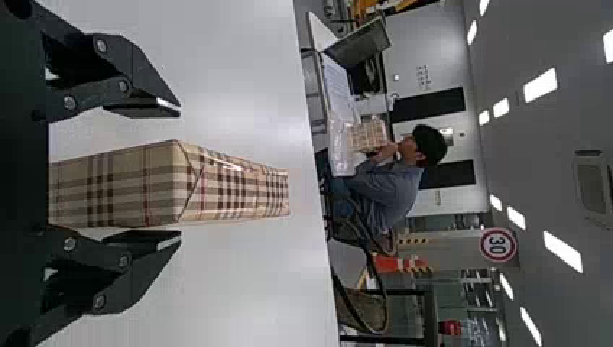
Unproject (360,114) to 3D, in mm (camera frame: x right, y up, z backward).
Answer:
(246, 285, -1567)

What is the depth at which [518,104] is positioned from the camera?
218.72 inches

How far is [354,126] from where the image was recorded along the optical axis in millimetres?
1289

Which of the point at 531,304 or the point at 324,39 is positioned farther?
the point at 531,304

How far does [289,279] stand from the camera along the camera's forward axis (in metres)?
0.45

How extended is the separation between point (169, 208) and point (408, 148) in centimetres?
173.1

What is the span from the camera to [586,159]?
3420 mm

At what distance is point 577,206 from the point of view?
3857 millimetres

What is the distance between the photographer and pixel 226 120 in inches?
14.36

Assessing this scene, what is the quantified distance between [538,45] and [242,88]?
215.60 inches

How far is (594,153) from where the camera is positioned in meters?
3.25

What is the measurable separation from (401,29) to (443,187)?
4.97 metres

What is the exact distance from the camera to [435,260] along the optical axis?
275.03 inches

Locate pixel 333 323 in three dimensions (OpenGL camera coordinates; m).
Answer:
(0.040, -0.278, -0.575)

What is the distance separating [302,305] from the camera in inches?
18.81

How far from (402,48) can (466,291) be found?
760.2 centimetres

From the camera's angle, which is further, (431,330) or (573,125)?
(573,125)

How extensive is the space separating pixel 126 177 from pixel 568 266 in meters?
5.75

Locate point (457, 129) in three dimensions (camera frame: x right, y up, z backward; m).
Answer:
(4.300, 1.255, -9.205)

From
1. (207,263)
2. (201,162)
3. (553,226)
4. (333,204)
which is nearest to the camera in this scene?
(201,162)

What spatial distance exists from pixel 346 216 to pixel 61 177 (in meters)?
1.71

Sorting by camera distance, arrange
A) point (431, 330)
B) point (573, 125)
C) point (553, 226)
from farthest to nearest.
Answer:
point (553, 226)
point (573, 125)
point (431, 330)

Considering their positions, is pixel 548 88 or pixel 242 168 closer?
pixel 242 168
